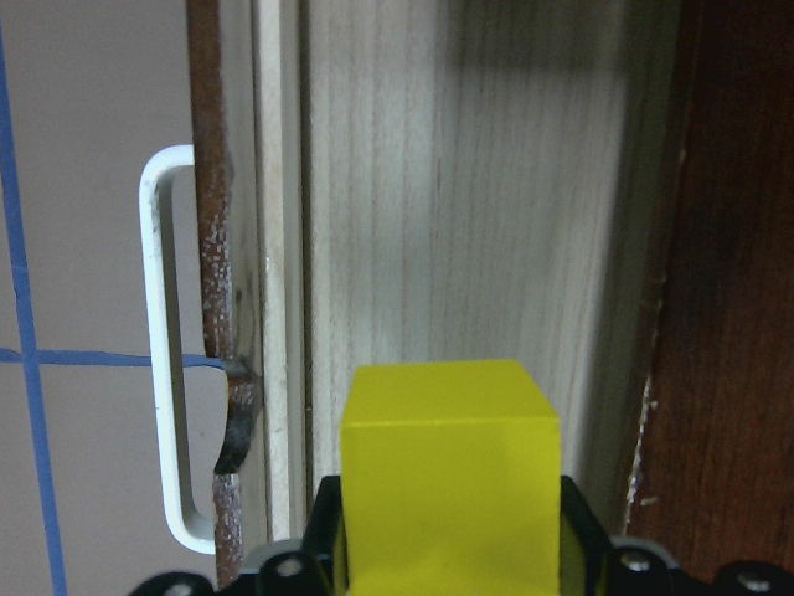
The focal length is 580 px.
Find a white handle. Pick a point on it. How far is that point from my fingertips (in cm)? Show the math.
Where the fingertips would meet: at (444, 506), depth ≈ 16.0 cm
White handle: at (191, 528), depth ≈ 24.0 cm
Ahead = object depth − fingertip depth = 24.0 − 16.0 = 8.0 cm
Right of the fingertips ≈ -9.9 cm
Down from the fingertips ≈ 3.8 cm
Straight-line distance = √(ahead² + right² + down²) = √(8.0² + (-9.9)² + 3.8²) = 13.3 cm
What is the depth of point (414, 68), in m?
0.223
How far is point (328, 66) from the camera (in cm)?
22.3
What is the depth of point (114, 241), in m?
0.360
